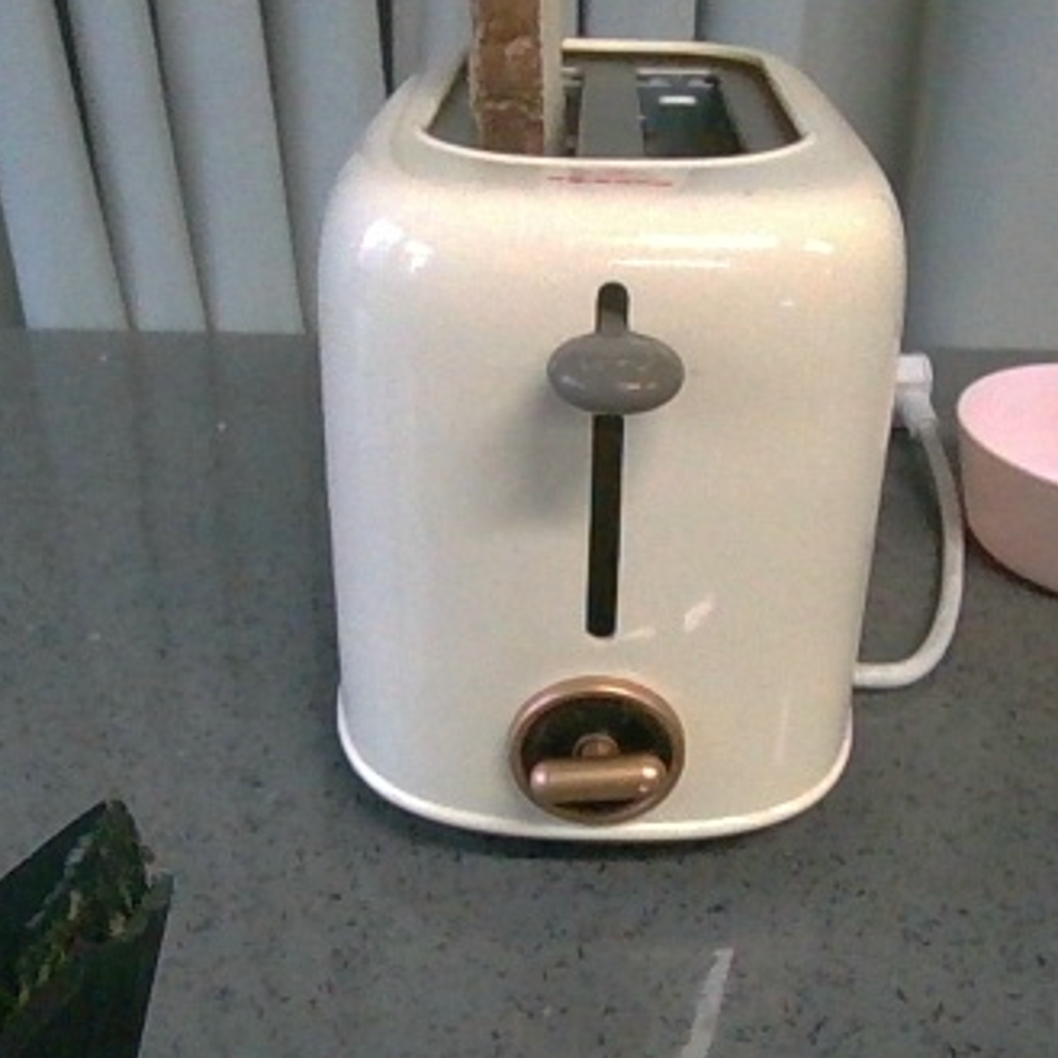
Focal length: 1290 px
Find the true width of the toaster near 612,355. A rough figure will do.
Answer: 12 centimeters.
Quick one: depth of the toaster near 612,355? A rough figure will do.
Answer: 22 centimeters.
